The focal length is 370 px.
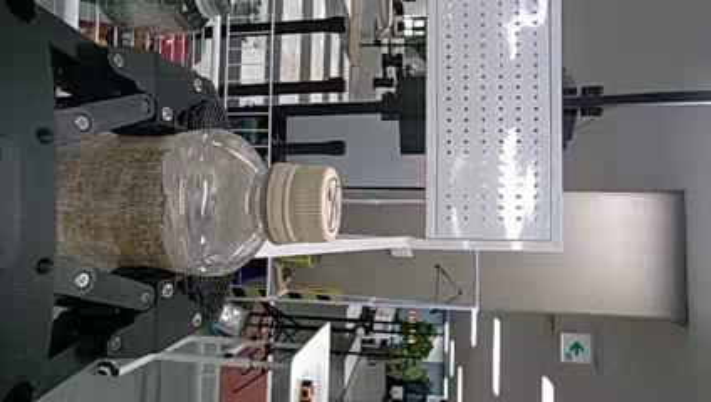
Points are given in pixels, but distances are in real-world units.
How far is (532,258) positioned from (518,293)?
8.56 inches

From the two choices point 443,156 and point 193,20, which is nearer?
point 193,20

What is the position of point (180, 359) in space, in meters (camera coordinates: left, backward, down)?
(0.777, -1.552, 0.688)

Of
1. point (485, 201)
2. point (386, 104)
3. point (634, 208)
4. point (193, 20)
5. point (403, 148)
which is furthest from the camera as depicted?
point (634, 208)

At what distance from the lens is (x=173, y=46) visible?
0.60 m

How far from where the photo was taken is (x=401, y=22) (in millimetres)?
9065

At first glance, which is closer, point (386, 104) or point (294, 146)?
point (386, 104)

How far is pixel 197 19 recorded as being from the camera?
38.6 centimetres

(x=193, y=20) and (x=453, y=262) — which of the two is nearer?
(x=193, y=20)

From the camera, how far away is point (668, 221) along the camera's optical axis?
1976 mm

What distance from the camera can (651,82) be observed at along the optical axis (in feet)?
7.45

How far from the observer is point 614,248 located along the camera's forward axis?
200.9 cm

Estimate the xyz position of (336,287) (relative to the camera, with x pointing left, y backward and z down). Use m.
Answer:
(0.153, -2.244, 0.541)

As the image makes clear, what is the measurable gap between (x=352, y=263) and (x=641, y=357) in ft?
6.20

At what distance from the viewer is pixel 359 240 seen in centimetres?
46.3

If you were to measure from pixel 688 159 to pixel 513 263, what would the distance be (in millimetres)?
1072

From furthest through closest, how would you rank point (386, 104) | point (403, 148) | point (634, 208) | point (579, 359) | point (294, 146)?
1. point (579, 359)
2. point (634, 208)
3. point (294, 146)
4. point (403, 148)
5. point (386, 104)

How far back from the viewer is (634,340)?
231.4 centimetres

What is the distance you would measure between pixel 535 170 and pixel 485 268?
5.705 feet

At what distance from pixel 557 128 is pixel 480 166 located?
12.2 cm

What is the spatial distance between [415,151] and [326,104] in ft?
1.45

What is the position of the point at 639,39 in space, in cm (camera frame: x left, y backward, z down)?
(-186.5, -241.5, -107.4)

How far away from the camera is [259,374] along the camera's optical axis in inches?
98.99
